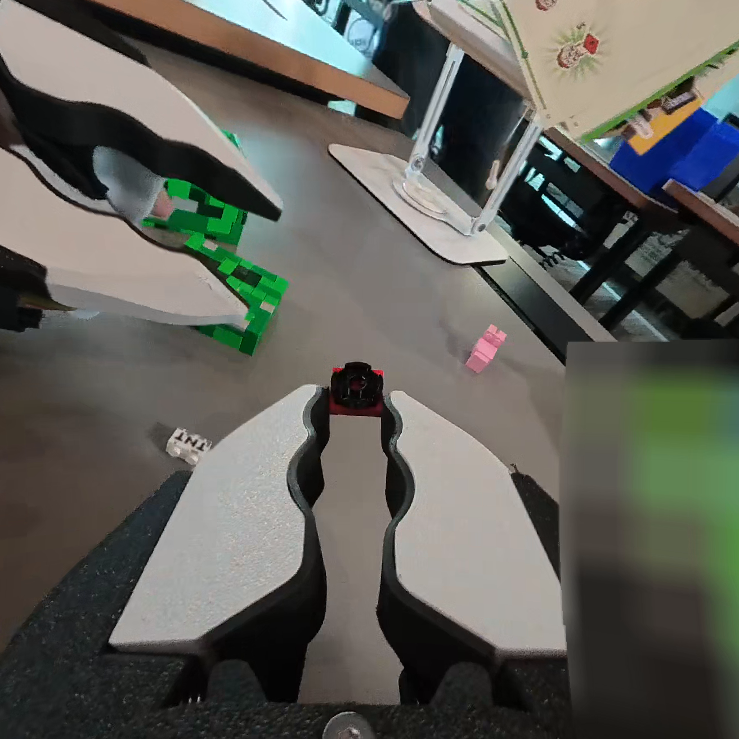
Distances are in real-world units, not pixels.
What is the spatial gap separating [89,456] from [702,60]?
481mm

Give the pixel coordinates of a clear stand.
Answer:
(428, 205)

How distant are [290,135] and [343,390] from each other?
506 millimetres

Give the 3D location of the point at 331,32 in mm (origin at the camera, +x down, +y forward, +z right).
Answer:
(-585, 902, -71)

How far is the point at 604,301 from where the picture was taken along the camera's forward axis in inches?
125.23

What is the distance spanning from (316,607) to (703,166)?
6.632 ft

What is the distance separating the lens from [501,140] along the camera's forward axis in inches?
46.41

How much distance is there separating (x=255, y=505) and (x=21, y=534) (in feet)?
0.397

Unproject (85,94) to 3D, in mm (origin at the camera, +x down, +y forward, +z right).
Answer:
(-79, 144, -85)

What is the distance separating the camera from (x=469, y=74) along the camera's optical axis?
113.8cm

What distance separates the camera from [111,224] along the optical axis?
13.4 cm

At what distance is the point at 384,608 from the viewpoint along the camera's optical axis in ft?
0.233

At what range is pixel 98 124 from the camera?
0.151 metres

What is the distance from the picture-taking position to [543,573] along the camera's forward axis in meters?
0.070

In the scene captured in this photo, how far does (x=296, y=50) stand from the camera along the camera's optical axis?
645 millimetres

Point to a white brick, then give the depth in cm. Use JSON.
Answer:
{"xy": [188, 442], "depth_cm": 19.3}
